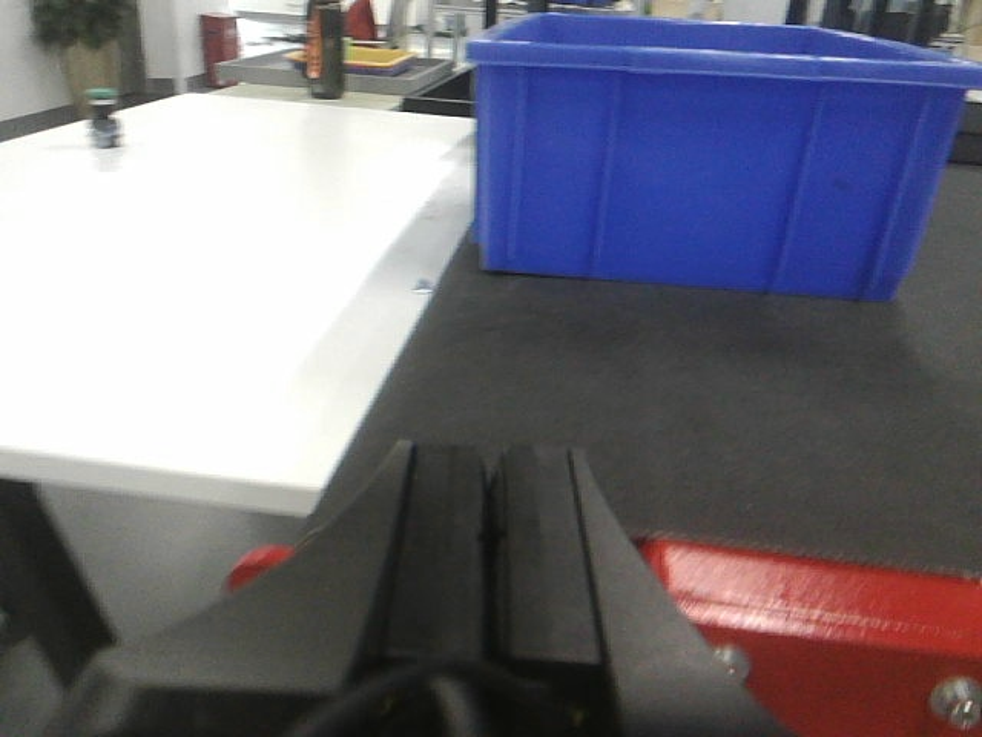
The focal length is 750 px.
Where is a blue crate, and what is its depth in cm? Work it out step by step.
Position in the image: (706, 154)
Opposite edges: (475, 136), (940, 171)
Span in pixels = √((940 − 475)² + (171 − 136)²) = 466 px
Physical span ≈ 31.9 cm
Distance = focal length × physical span ÷ span in pixels = 750 × 31.9 ÷ 466 = 51.3 cm
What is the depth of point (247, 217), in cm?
81.1
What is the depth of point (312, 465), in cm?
41.3
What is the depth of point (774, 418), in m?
0.411
